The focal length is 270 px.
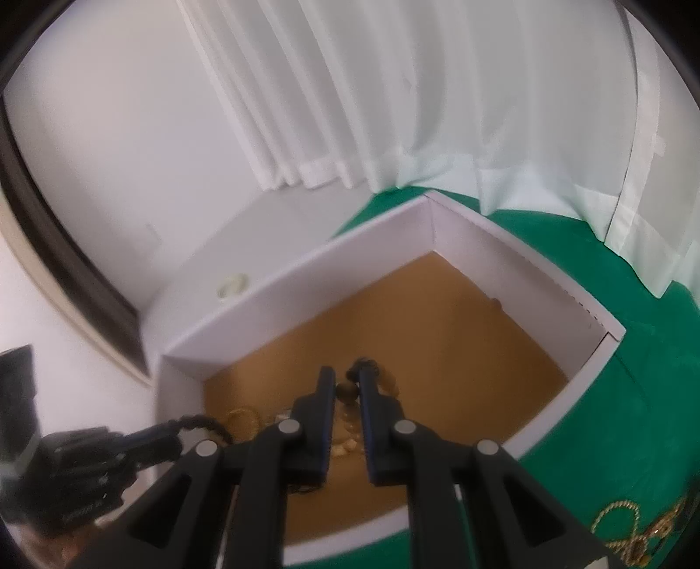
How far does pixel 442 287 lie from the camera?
1.181 feet

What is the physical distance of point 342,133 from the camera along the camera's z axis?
57.7 centimetres

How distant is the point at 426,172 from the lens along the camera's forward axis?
1.652 ft

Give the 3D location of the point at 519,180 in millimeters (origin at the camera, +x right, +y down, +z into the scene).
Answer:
(310, -217, 367)

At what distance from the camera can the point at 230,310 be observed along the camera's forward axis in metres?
0.339

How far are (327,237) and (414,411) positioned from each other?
16.24 inches

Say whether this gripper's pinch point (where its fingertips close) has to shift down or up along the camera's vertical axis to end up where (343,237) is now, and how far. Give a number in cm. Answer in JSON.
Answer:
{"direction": "up", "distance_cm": 12.2}

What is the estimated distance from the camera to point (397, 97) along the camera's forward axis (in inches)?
16.37

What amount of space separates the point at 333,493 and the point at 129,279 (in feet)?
2.922

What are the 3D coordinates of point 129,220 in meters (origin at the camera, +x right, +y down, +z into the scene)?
(-0.691, -0.261, 0.628)

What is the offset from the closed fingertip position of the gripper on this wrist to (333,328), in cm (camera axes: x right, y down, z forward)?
(-1.8, 0.0, 25.1)

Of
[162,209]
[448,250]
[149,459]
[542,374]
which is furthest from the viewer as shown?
[162,209]

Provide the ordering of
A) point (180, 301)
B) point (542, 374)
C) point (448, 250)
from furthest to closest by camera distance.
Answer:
point (180, 301), point (448, 250), point (542, 374)

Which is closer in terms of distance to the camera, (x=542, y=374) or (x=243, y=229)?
(x=542, y=374)

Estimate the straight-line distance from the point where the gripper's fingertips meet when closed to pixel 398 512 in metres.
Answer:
0.103

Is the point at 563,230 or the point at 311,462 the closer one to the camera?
the point at 311,462

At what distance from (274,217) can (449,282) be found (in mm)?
564

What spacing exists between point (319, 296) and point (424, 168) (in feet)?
1.175

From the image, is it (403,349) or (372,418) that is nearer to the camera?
(372,418)

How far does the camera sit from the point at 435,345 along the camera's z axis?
0.308 metres

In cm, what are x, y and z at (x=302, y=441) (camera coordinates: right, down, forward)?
(-1.3, 4.4, 7.6)

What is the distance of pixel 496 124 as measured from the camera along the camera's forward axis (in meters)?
0.309

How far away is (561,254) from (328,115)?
58.4 cm

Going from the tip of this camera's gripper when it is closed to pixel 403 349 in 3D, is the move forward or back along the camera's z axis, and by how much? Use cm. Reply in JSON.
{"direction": "forward", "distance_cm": 19.2}

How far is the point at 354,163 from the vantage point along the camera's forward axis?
0.643 meters

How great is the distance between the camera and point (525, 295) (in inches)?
9.80

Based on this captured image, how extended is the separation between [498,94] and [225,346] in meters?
0.577
